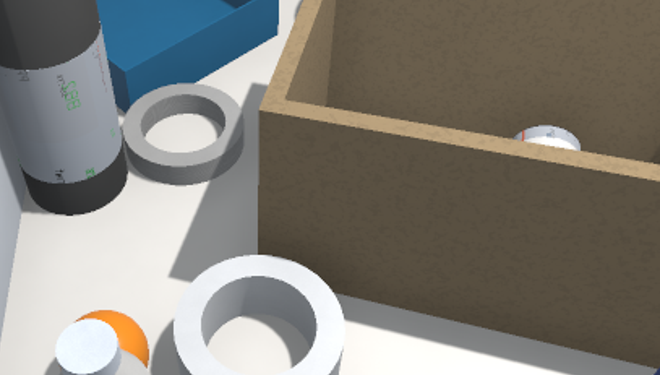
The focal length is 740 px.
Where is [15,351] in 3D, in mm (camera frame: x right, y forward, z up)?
(-227, 503, -119)

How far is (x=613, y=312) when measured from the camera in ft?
1.677

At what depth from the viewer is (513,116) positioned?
25.60 inches

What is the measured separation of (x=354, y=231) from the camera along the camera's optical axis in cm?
50.6

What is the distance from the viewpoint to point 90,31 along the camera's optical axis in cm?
49.1

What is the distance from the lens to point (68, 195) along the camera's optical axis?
1.879 ft

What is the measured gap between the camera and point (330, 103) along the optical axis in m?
0.677

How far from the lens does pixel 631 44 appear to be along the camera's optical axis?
0.583 m

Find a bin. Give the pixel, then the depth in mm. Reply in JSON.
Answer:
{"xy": [169, 4], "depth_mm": 797}

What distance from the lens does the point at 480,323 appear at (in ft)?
1.809
